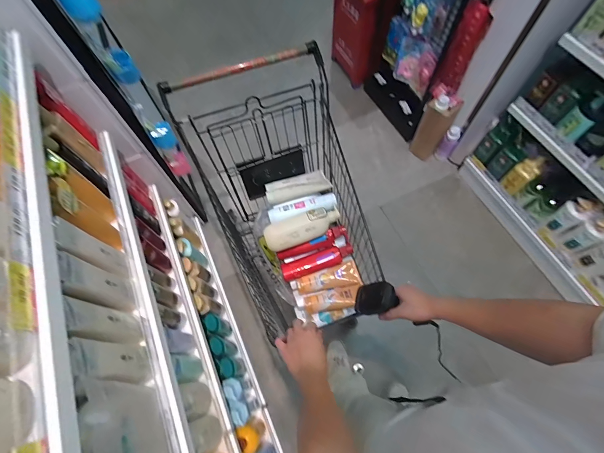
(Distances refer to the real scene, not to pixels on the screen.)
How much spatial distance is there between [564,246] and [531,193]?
0.26 m

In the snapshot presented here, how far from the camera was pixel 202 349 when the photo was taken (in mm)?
939

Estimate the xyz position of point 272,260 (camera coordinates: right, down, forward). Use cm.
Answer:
(-10.3, 11.7, 103.4)

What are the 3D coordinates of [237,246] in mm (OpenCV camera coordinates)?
(-251, 76, 1167)

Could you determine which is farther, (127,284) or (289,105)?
(289,105)

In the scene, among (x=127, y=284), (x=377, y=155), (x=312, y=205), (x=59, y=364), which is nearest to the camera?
(x=59, y=364)

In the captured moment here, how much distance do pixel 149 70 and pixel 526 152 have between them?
7.859ft

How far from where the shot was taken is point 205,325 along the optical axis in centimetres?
106.6

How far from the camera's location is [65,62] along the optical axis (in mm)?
749

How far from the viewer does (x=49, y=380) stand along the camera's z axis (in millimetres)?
359

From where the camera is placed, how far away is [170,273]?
99.0 cm

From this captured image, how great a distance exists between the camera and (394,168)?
173.7cm

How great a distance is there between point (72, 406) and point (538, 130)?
162.2 cm

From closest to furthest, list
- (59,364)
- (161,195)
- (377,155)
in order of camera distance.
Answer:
(59,364) → (161,195) → (377,155)

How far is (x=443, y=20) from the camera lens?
4.545 feet

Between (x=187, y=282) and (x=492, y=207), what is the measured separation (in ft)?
4.89

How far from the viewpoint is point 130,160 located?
105.8 centimetres

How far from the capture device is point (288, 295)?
0.99 m

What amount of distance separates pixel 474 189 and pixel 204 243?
144.3 centimetres

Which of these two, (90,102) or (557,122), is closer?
(90,102)

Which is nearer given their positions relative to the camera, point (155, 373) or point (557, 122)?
point (155, 373)

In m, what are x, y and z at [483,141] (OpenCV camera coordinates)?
(0.892, -0.417, 1.469)

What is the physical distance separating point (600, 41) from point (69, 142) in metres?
1.53
